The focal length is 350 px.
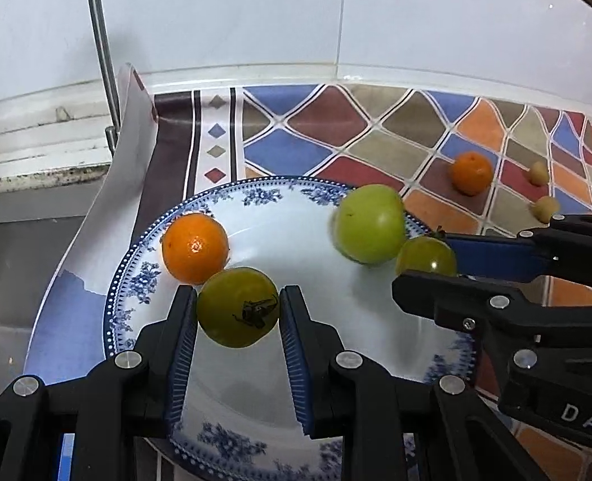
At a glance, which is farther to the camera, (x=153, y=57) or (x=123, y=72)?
(x=153, y=57)

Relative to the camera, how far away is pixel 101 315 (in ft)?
0.572

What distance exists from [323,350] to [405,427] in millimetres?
31

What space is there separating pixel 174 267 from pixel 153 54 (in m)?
0.239

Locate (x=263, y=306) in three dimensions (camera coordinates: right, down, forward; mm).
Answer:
(-10, 22, 114)

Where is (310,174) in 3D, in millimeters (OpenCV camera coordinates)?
(13, -56, 295)

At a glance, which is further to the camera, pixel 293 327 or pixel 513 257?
pixel 513 257

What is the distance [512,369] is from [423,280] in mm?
55

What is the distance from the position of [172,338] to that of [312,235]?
0.159 meters

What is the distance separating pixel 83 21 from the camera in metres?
0.239

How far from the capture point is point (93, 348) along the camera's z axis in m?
0.162

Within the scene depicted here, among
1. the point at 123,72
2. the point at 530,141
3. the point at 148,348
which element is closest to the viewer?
the point at 148,348

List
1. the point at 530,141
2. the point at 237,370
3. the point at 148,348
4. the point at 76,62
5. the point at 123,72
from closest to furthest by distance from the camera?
1. the point at 148,348
2. the point at 237,370
3. the point at 123,72
4. the point at 76,62
5. the point at 530,141

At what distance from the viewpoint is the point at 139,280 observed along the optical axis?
18.8cm

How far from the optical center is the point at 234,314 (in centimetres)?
10.9

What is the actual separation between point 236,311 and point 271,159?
219 millimetres

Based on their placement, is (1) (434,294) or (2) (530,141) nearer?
(1) (434,294)

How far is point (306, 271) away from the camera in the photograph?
218mm

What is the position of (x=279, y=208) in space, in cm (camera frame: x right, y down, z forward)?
(-1.2, -2.3, 24.9)

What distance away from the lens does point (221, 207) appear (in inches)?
9.49

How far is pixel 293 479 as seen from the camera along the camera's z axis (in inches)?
4.86

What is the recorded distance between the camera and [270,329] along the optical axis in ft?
0.391

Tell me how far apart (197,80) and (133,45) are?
77 mm
